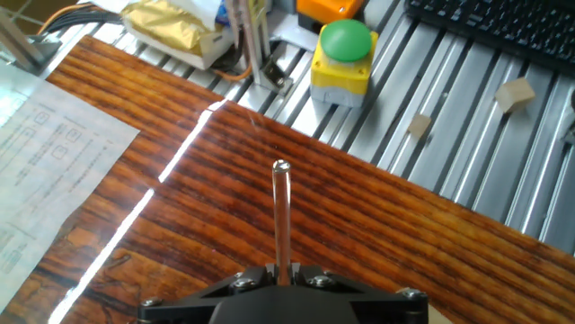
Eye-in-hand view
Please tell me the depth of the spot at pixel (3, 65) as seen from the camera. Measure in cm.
54.9
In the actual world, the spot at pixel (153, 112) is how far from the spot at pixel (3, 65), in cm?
22.3
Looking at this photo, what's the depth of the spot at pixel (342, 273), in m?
0.440
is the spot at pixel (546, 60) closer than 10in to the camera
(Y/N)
N
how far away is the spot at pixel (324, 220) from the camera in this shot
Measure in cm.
46.3
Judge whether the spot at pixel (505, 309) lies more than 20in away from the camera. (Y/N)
N
